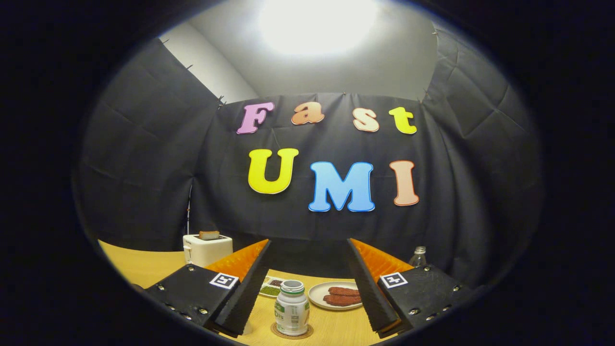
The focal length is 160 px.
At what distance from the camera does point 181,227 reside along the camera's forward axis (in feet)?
2.685

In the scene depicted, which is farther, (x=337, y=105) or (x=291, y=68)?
(x=291, y=68)

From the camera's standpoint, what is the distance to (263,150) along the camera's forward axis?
0.989 meters

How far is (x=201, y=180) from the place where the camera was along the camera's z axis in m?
1.002

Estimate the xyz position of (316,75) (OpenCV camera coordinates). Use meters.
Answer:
(0.055, -1.433, 1.516)

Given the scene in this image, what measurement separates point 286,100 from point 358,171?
0.884m

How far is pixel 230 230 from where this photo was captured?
851mm

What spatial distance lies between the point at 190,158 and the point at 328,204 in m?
1.150

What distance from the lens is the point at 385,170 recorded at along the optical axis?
0.804 meters

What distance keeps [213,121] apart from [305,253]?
1.488m

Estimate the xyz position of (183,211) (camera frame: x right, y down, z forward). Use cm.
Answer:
(-97.5, 28.4, 87.4)

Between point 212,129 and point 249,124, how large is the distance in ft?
1.342

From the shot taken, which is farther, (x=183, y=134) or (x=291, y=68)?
(x=291, y=68)

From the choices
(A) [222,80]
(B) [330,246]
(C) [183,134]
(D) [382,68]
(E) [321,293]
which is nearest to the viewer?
(E) [321,293]

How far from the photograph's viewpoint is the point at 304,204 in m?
0.821

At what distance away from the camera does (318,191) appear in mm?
824

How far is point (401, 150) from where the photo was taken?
82.5 cm

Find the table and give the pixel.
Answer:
(144, 266)
